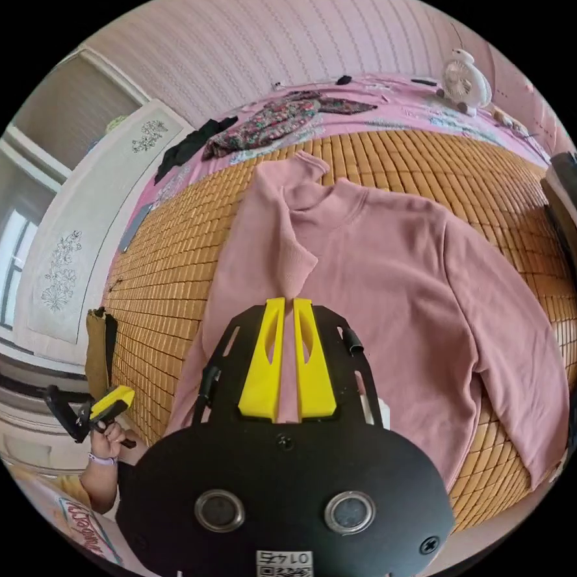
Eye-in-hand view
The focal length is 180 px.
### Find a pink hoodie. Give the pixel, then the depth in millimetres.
column 397, row 273, 200mm

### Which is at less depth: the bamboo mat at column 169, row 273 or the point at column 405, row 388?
The point at column 405, row 388 is closer to the camera.

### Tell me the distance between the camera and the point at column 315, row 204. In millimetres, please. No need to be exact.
Approximately 255mm.

